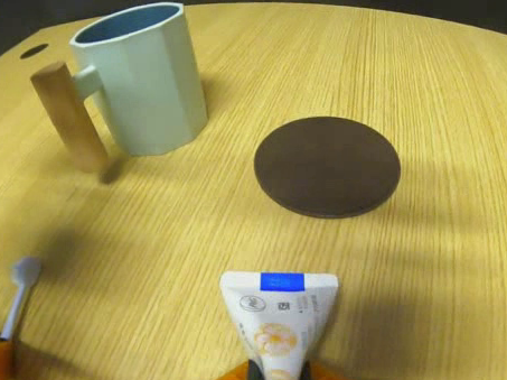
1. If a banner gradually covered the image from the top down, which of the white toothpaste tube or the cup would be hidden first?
the cup
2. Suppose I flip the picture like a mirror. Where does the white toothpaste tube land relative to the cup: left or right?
left
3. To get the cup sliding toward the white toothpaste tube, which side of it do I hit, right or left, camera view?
left
